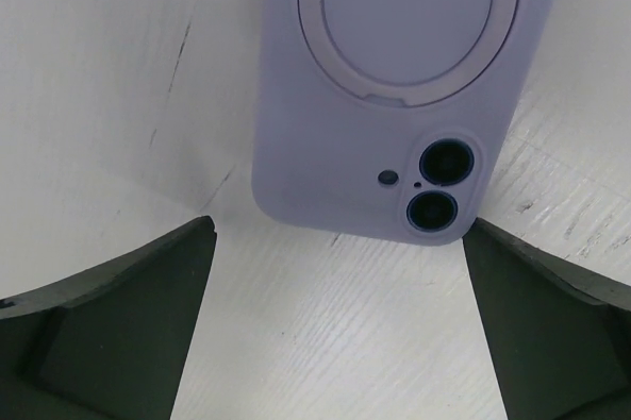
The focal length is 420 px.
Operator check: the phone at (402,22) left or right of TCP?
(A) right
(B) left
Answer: A
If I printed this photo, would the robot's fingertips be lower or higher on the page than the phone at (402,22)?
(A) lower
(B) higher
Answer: A
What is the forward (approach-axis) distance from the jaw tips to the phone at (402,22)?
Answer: 1.5 centimetres
